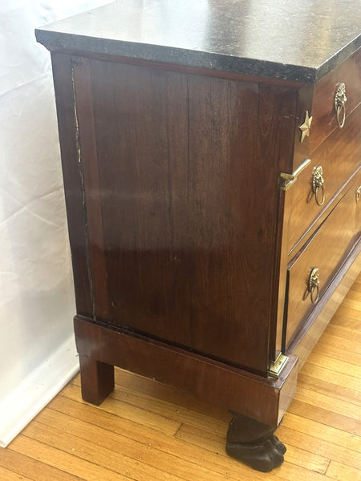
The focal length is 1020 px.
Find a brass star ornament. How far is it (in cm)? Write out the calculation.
Pixel: (306, 127)
Endpoints: (302, 141), (307, 111)
Apparent size = sqrt((307 - 302)^2 + (141 - 111)^2) = 30 px
Physical size: about 5.7 cm
Depth = focal length * physical size / apparent size = 1020 * 5.7 / 30 = 193.8 cm
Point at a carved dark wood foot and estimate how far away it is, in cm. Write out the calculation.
Pixel: (253, 443)
Endpoints: (229, 424), (280, 464)
Apparent size = sqrt((280 - 229)^2 + (464 - 424)^2) = 65 px
Physical size: about 14.3 cm
Depth = focal length * physical size / apparent size = 1020 * 14.3 / 65 = 224.4 cm
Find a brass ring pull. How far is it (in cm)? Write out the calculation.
Pixel: (340, 104)
Endpoints: (340, 127), (342, 82)
Apparent size = sqrt((342 - 340)^2 + (127 - 82)^2) = 45 px
Physical size: about 9.2 cm
Depth = focal length * physical size / apparent size = 1020 * 9.2 / 45 = 208.5 cm
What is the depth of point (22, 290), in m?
2.407
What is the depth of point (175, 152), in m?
2.015
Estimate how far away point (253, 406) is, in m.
2.185
